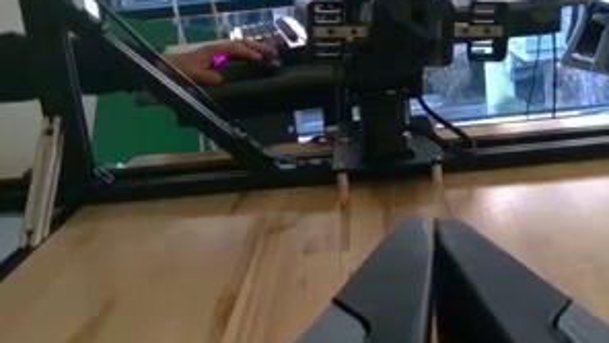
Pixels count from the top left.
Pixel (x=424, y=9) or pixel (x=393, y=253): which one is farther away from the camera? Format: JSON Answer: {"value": "pixel (x=424, y=9)"}
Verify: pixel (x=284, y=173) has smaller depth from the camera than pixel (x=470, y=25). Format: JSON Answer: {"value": false}
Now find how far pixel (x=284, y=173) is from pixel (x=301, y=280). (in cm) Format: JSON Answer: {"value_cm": 23.9}
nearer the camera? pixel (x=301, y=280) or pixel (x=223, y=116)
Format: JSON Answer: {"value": "pixel (x=301, y=280)"}
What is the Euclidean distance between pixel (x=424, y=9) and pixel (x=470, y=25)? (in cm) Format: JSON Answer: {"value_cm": 5.5}
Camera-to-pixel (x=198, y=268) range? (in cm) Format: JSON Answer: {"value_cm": 61.2}
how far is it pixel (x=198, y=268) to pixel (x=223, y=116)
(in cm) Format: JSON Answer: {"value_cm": 23.1}
